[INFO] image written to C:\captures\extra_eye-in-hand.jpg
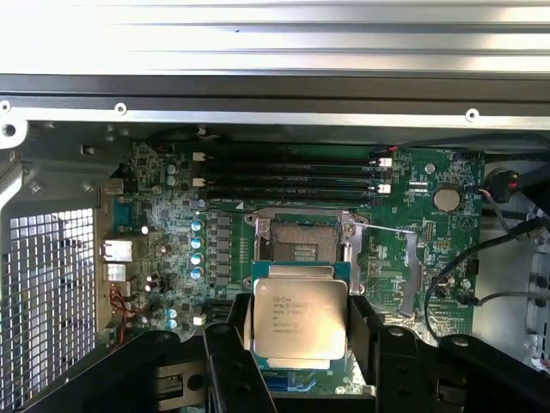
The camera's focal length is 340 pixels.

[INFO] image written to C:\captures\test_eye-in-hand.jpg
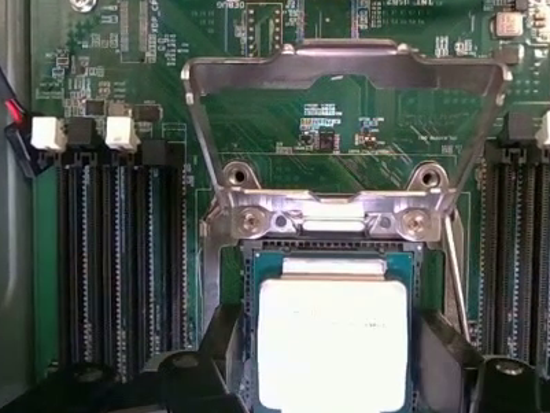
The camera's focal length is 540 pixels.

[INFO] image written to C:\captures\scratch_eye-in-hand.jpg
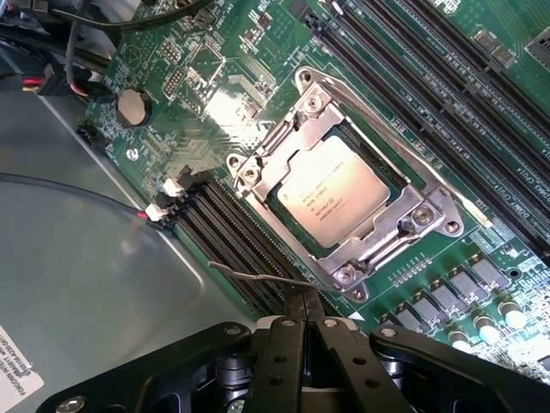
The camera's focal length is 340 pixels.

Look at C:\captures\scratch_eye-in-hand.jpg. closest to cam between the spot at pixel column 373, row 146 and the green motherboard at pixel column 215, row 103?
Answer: The spot at pixel column 373, row 146.
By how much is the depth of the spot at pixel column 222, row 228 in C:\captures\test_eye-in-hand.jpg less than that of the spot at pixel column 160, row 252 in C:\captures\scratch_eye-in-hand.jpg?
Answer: 3.6 centimeters.
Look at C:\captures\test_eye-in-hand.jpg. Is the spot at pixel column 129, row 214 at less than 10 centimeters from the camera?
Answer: No.
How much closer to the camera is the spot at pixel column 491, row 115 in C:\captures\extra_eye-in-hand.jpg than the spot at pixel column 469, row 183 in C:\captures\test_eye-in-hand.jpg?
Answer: 2.8 centimeters.
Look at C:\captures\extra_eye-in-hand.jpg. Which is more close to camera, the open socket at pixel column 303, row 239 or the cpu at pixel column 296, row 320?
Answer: The cpu.
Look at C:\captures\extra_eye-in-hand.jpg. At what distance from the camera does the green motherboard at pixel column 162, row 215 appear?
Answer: 29.3 centimeters.
